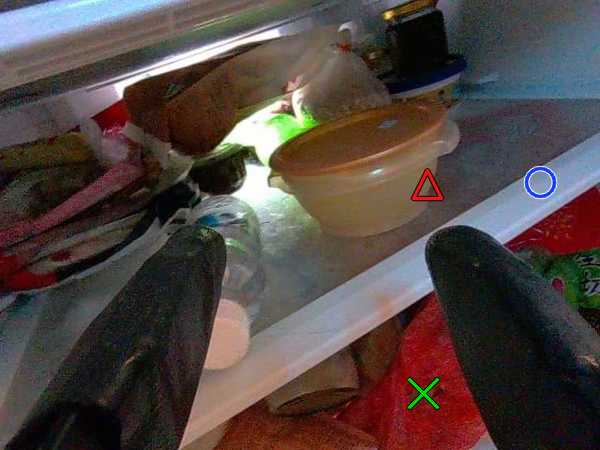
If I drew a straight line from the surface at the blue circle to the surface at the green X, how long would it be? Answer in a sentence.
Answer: The distance from the surface at the blue circle to the surface at the green X is 17.1cm.
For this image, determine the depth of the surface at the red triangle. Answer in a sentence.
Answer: In this image, the depth of the surface at the red triangle is roughly 25.9cm.
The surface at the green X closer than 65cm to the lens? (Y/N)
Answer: Y
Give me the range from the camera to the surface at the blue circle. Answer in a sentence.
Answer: Seen from the camera, the surface at the blue circle lies at a depth of 24.9cm.
